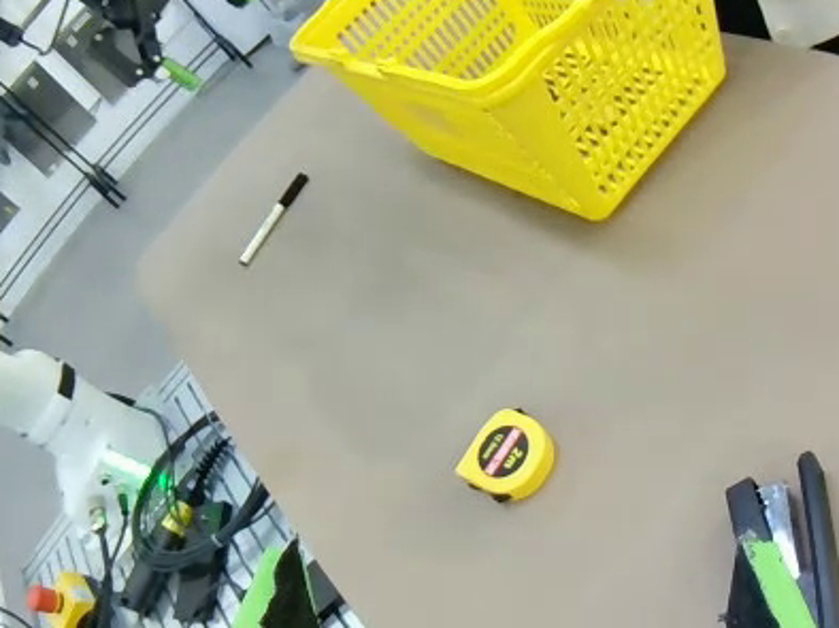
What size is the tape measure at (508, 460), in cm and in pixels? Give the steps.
True span ≈ 5.6 cm
Opposite edges: (488, 492), (534, 423)
Span in pixels = √((534 - 488)² + (492 - 423)²) = 83 px
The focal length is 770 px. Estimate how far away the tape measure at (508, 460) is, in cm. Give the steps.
Depth = focal length × true span / span in pixels = 770 × 5.6 / 83 = 52.0 cm
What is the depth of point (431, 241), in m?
0.728
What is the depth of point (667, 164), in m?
0.624
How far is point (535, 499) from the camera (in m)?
0.514
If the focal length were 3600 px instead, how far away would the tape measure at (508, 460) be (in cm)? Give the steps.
Depth = focal length × true span / span in pixels = 3600 × 5.6 / 83 = 242.9 cm
